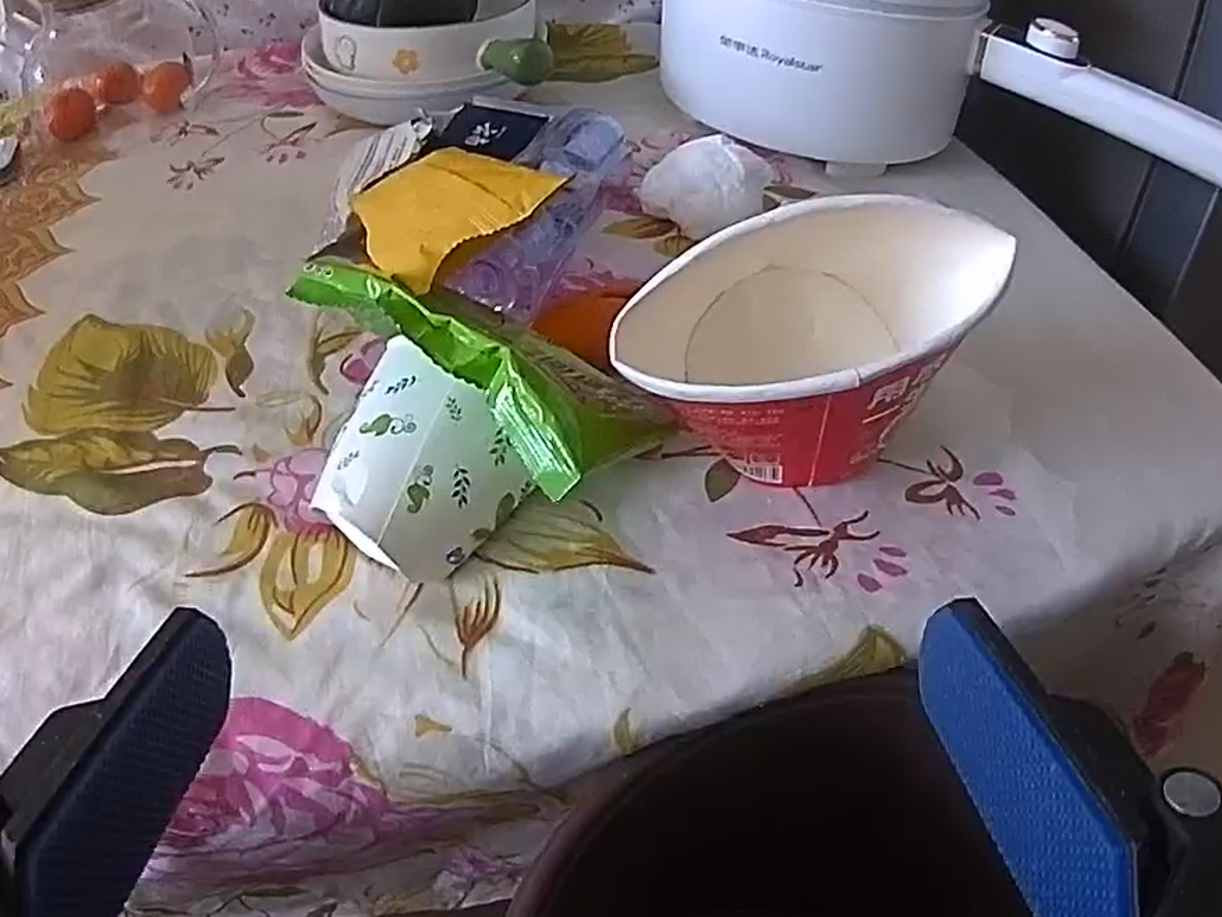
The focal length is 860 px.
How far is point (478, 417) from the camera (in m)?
0.30
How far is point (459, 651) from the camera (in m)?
0.27
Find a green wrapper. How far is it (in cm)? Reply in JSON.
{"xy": [481, 364], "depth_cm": 26.3}
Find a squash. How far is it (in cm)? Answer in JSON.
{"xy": [425, 16], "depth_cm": 51.4}
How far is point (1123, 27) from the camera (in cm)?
52.6
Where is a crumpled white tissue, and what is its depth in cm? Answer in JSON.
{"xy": [704, 183], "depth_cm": 44.1}
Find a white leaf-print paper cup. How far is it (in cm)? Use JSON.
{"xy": [425, 475], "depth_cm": 29.0}
